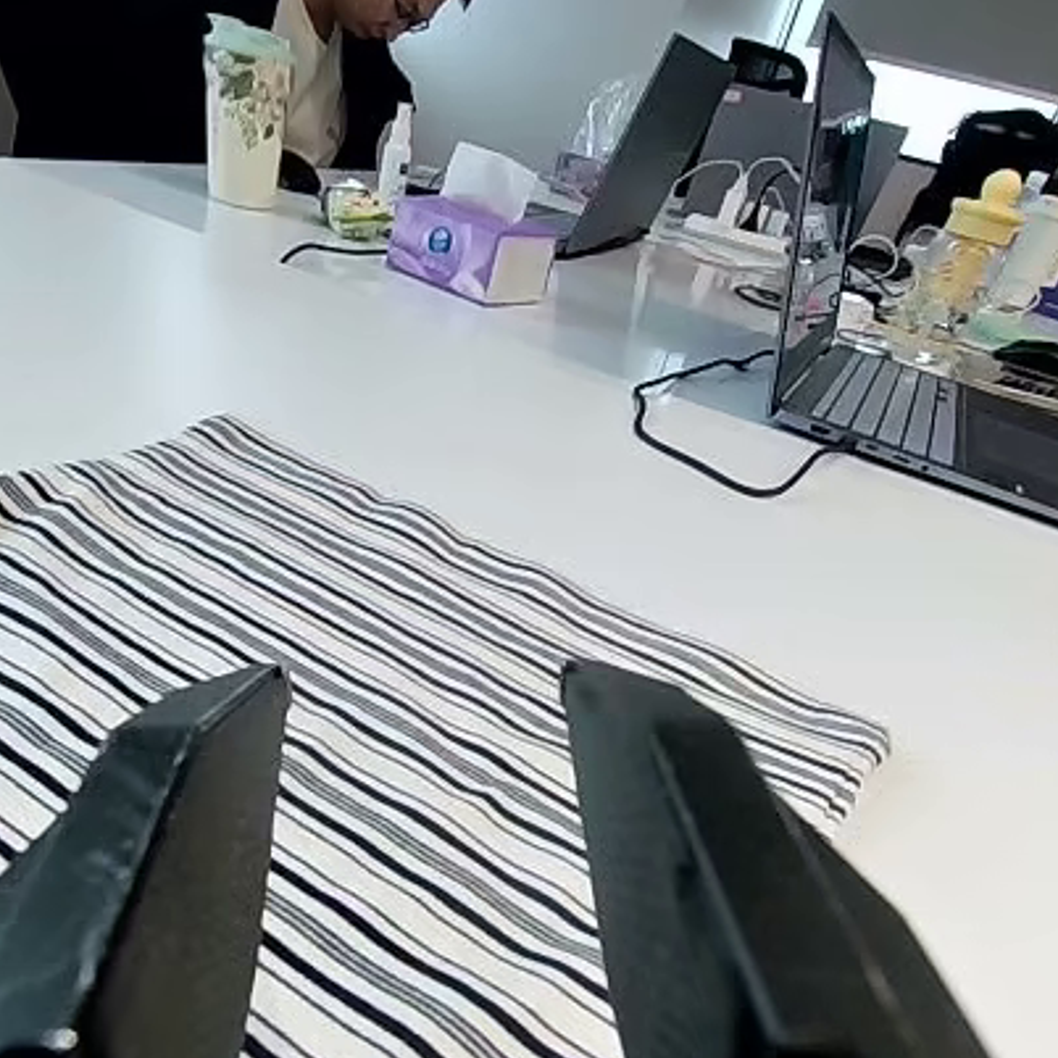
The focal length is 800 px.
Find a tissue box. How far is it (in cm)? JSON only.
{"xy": [453, 246], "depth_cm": 69.8}
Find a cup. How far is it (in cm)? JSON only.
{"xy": [248, 61], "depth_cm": 73.5}
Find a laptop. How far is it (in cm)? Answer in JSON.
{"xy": [932, 427], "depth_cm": 60.4}
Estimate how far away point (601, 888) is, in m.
0.085
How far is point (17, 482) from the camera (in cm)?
31.7
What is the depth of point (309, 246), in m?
0.727
